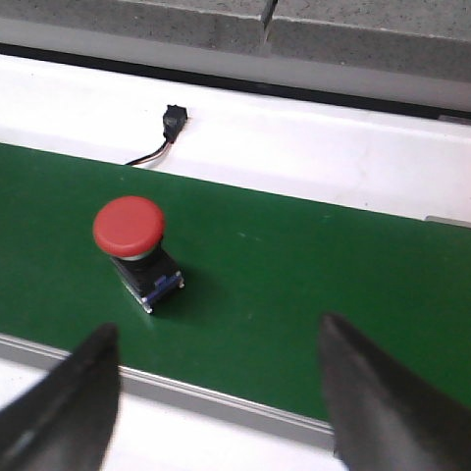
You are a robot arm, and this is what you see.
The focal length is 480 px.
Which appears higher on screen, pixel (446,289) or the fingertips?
pixel (446,289)
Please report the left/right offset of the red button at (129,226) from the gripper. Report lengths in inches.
left by 1.9
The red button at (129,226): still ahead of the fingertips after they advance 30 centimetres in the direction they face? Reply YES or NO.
NO
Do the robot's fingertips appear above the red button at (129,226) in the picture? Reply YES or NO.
NO
